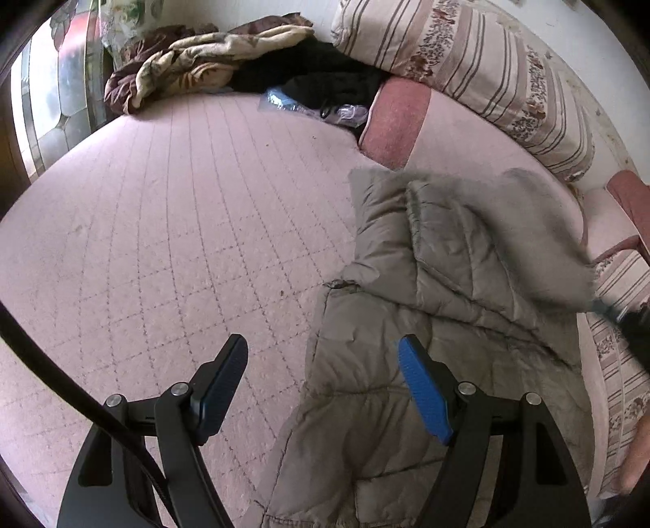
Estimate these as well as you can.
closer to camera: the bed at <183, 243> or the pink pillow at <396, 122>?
The bed.
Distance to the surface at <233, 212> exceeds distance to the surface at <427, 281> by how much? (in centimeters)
4.5 cm.
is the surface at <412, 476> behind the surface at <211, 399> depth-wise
Yes.
